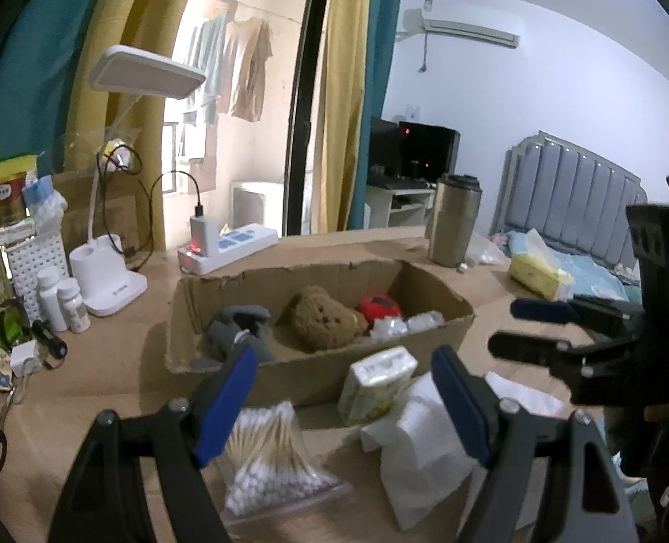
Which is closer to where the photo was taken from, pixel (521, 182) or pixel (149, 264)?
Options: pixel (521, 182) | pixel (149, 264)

pixel (149, 264)

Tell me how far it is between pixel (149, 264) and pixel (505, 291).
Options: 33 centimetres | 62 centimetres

62 centimetres

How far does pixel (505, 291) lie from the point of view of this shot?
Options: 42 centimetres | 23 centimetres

42 centimetres

